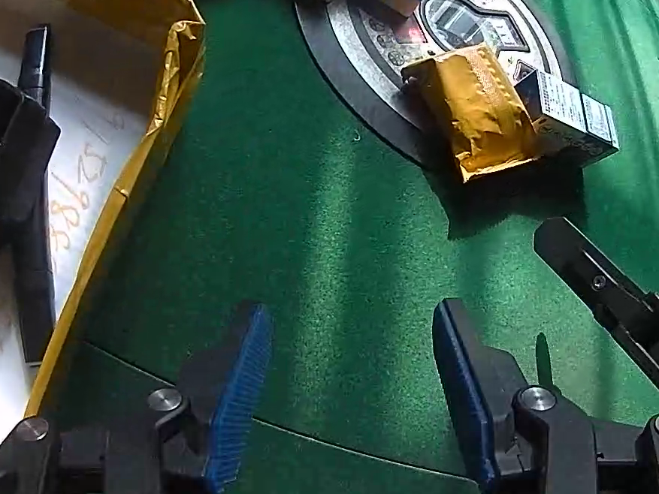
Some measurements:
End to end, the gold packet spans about 73 mm.
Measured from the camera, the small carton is 258 mm away.
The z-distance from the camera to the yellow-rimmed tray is 159 mm.
